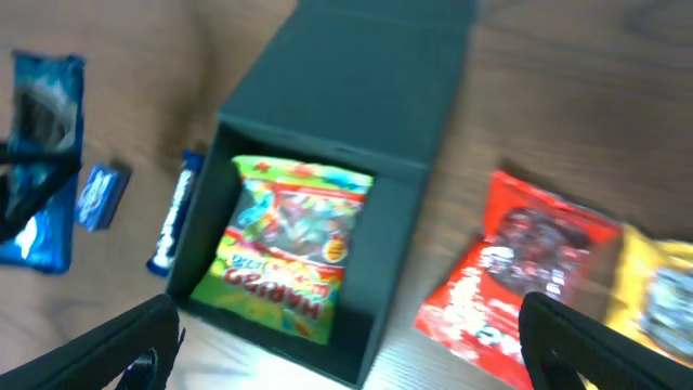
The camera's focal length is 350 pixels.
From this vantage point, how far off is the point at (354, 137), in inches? 12 inches
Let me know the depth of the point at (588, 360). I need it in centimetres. 7 centimetres
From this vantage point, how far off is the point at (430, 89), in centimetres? 32 centimetres
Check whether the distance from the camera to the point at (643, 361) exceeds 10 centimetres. no
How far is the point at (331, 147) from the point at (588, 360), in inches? 10 inches
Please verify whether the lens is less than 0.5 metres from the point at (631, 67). yes
